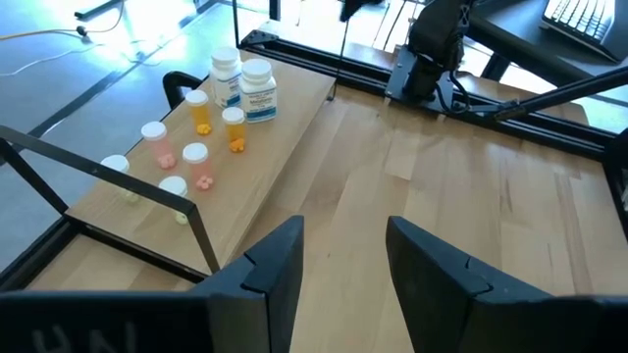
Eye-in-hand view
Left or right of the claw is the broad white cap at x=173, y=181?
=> Easy: left.
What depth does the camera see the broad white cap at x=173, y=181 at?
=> 0.326 m.
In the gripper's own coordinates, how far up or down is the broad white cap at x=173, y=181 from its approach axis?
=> Go 0.059 m down.
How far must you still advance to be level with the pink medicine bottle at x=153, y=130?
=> Roughly 0.270 m ahead of the tips.
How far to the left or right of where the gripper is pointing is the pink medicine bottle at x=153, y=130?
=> 0.202 m left or so.
